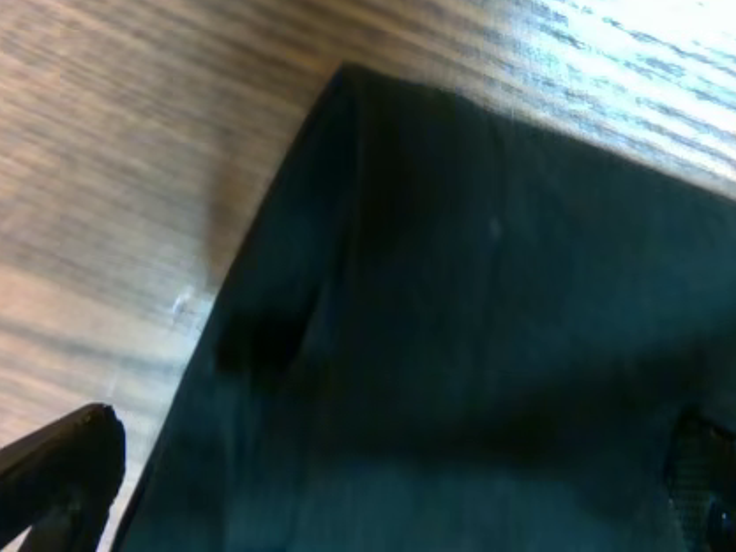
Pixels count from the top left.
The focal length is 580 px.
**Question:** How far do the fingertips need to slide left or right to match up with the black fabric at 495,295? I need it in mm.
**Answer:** Right by 19 mm

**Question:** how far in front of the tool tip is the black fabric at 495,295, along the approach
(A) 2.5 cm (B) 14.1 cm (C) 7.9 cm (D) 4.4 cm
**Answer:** A

